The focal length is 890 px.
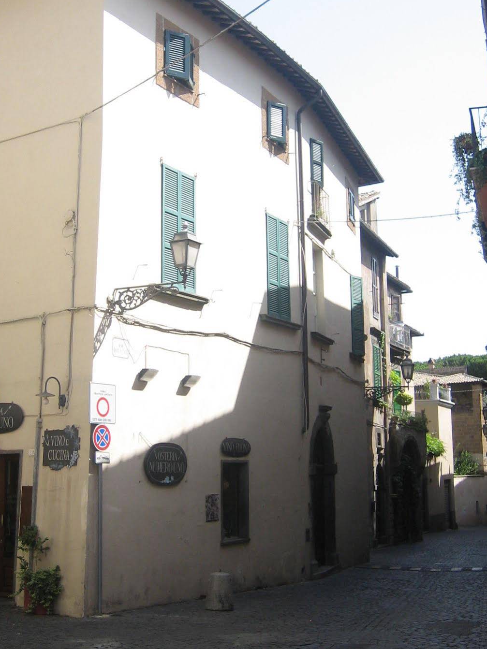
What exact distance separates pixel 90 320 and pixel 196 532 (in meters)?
3.95

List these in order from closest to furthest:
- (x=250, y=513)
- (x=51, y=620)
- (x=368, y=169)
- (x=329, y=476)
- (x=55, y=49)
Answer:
(x=51, y=620), (x=55, y=49), (x=250, y=513), (x=329, y=476), (x=368, y=169)

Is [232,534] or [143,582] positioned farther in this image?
[232,534]

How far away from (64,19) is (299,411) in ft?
28.3

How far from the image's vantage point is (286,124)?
57.0 ft

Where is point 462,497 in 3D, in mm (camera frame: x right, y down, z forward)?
(9803, 7741, 40799)

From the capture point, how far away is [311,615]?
11.9 metres

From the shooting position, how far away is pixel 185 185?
13909mm

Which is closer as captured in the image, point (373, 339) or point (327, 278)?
point (327, 278)

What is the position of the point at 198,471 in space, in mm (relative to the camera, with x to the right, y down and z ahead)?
(-701, 2262, 13740)

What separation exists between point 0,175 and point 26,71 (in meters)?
1.62

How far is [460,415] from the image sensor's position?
149ft

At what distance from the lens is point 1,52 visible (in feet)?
44.1

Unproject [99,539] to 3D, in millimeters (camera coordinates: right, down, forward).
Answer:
(-1834, 2737, 11389)

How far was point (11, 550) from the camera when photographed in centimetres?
1244

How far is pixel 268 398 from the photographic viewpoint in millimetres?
16207

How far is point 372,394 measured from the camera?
80.3 ft

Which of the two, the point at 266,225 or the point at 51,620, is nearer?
the point at 51,620

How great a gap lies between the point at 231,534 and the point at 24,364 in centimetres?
483

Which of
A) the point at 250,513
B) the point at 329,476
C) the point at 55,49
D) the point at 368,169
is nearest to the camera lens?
the point at 55,49

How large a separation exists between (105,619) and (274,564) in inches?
214

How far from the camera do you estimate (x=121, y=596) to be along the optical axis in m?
11.8

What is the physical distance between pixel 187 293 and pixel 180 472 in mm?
2661
